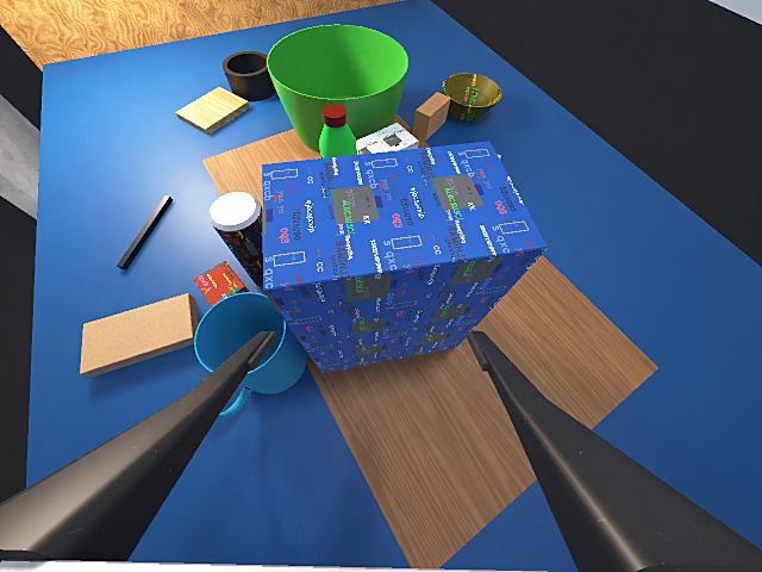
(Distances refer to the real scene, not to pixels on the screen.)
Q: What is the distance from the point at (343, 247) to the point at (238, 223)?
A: 17.4 centimetres
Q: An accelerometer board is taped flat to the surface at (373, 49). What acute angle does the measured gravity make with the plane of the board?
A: 9°
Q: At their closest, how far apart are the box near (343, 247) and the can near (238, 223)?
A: 5.1 centimetres
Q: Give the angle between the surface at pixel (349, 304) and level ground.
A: 90°
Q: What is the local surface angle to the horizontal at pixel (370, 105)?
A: 83°
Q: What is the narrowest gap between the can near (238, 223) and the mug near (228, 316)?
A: 6.0 centimetres
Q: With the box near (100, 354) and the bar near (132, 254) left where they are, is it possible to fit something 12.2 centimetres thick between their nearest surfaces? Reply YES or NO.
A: NO
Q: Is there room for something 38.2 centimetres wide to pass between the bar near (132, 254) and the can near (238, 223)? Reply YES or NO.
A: NO
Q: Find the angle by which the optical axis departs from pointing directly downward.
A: 28°
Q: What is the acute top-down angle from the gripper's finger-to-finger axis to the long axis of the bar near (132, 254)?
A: 81°
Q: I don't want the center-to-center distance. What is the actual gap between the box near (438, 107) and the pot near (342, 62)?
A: 3.1 centimetres
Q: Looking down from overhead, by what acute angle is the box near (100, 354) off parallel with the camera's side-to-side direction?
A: 21°
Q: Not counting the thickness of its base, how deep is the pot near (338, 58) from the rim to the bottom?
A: 11.2 centimetres
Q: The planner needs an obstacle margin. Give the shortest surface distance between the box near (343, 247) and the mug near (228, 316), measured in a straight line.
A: 1.6 centimetres
